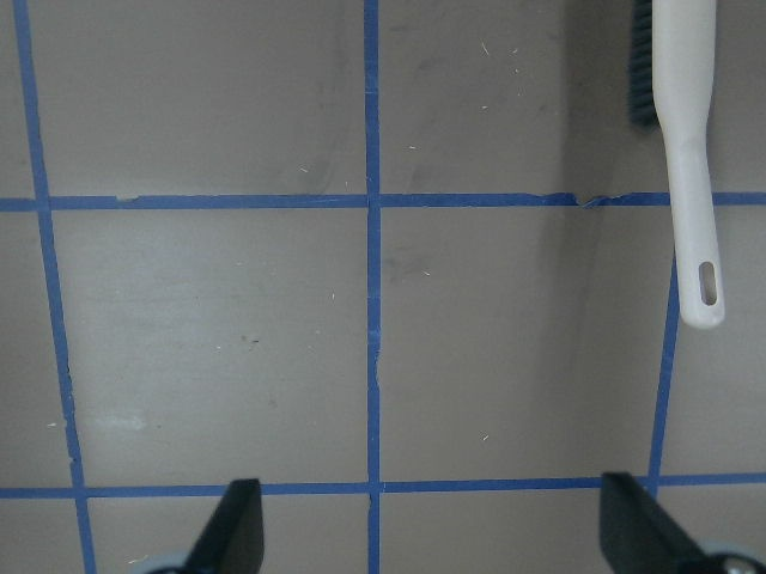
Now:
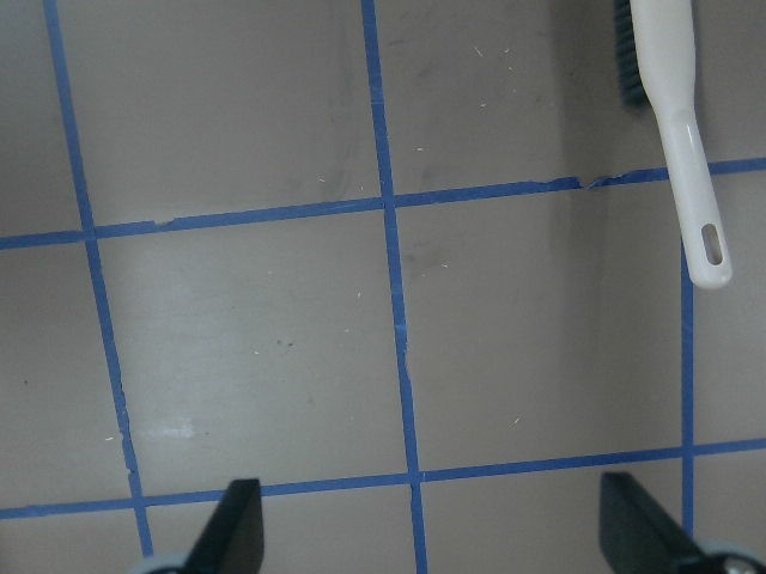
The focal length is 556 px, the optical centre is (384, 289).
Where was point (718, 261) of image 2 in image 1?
[712, 301]
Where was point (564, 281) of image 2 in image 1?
[548, 300]
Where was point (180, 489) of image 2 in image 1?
[125, 482]
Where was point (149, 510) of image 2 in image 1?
[90, 501]
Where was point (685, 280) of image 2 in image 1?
[671, 311]
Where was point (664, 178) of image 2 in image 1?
[664, 204]
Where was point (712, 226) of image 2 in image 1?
[710, 264]
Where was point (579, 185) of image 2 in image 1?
[576, 203]
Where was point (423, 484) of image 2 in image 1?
[382, 495]
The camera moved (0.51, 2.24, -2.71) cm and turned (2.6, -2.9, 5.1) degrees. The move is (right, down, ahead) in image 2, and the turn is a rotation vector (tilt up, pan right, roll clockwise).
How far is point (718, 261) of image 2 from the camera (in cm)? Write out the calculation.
In image 1: (712, 301)
Lens distortion: small
With the camera's turn undone = (712, 301) rotated by (-2.6, 2.9, -5.1) degrees = (752, 296)
Parallax in y = 296 − 261 = 35 px
Pixels from centre = 296 − 289 = 7 px
Depth = (focal length × move down − pixels from centre × move ahead) / parallax = (556 × 2.24 − 7 × (-2.71)) / 35 = (1245.44 − (-18.97)) / 35 = 1264.41 / 35 = 36.1 cm
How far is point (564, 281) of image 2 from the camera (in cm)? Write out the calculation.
In image 1: (548, 300)
Lens distortion: small
With the camera's turn undone = (548, 300) rotated by (-2.6, 2.9, -5.1) degrees = (581, 309)
Parallax in y = 309 − 281 = 28 px
Pixels from centre = 309 − 289 = 20 px
Depth = (focal length × move down − pixels from centre × move ahead) / parallax = (556 × 2.24 − 20 × (-2.71)) / 28 = (1245.44 − (-54.2)) / 28 = 1299.64 / 28 = 46.4 cm
